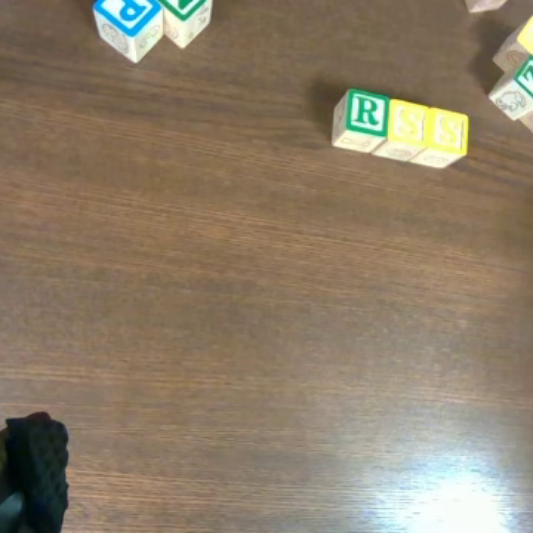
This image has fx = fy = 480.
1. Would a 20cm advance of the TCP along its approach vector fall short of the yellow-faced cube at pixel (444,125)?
Yes.
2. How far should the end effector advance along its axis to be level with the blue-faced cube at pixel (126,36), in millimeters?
251mm.
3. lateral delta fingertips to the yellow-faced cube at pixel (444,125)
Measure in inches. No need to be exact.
4in to the right.
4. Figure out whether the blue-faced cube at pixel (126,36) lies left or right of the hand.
Left.
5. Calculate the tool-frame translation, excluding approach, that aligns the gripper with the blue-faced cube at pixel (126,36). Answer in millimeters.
106mm to the left and 71mm up.
